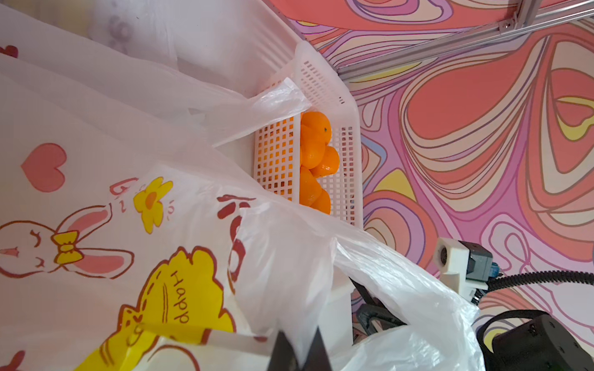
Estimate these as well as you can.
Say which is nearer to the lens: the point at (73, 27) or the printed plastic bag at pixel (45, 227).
printed plastic bag at pixel (45, 227)

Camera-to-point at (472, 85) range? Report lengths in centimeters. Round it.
70

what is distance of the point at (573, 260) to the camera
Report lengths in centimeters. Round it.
59

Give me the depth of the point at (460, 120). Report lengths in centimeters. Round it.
71

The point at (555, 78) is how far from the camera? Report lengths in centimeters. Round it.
62

